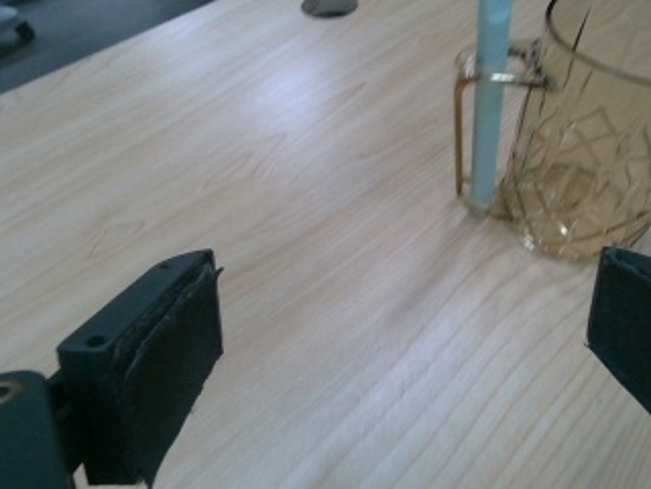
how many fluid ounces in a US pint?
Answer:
There are 16 US fluid ounces in a US pint.
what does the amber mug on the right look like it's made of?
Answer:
It looks like clear, amber-tinted glass.
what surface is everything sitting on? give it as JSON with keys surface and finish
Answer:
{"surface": "tabletop", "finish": "light wood grain"}
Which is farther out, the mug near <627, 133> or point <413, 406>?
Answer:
Point <413, 406>.
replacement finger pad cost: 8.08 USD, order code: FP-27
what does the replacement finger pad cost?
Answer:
8.08 USD
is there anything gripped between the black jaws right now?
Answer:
No, nothing gripped
